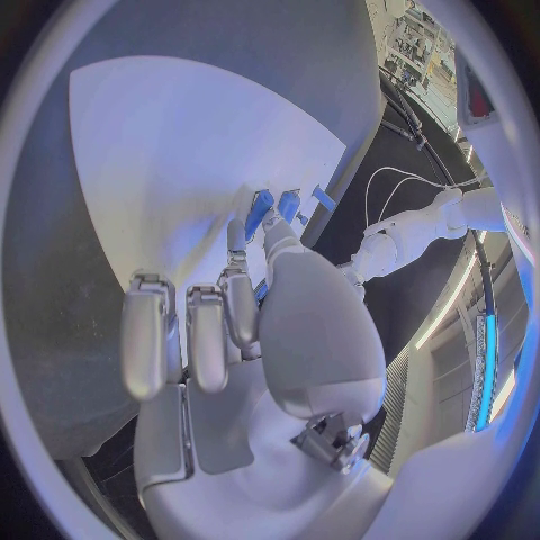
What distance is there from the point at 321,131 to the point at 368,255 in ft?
0.87

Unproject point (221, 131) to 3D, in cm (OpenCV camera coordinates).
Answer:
(-2.6, -6.6, 7.4)

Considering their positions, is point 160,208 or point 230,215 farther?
point 230,215

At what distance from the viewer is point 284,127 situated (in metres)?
0.11

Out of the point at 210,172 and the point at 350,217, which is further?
the point at 350,217

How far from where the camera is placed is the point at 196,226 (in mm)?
106

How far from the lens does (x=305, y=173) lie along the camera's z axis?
0.19 metres

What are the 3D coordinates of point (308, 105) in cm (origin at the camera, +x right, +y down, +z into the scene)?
(4.2, -12.6, 10.9)

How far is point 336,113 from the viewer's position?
0.15 metres

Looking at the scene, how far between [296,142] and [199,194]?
0.11 meters

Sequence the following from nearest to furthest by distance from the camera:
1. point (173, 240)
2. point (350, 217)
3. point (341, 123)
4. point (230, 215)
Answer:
point (173, 240) → point (230, 215) → point (341, 123) → point (350, 217)

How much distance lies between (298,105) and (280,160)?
0.05m

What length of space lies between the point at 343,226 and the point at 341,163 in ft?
1.39

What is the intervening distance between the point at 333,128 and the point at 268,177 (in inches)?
5.45

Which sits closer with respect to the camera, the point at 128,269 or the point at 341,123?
the point at 128,269

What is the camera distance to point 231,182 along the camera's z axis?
0.349ft

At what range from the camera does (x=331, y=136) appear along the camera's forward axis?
178 millimetres

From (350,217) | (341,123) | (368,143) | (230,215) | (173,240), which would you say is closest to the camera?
(173,240)

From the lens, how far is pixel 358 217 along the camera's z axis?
2.052 feet

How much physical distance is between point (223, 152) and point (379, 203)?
74.2 cm

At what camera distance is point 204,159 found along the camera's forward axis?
0.08 meters

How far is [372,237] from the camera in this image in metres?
0.31

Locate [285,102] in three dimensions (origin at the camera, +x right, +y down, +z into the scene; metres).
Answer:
(0.016, -0.104, 0.091)
